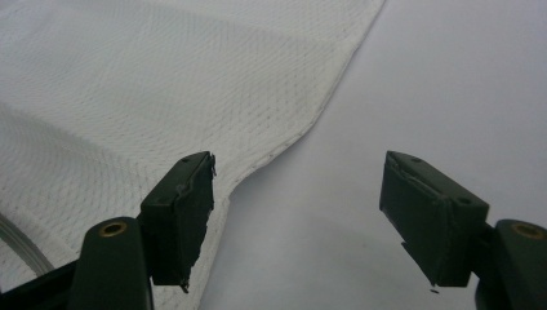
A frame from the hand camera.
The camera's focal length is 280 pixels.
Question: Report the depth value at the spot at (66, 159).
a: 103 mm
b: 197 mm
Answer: b: 197 mm

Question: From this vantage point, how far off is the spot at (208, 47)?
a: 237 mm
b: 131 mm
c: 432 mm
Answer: a: 237 mm

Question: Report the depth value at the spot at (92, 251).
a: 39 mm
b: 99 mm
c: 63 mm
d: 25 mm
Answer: c: 63 mm

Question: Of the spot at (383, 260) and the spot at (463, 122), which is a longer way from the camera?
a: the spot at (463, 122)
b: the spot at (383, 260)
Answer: a: the spot at (463, 122)

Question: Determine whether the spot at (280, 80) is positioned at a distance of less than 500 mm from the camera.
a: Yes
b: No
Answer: a: Yes

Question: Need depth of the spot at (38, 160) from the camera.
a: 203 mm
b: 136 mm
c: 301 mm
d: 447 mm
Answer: a: 203 mm

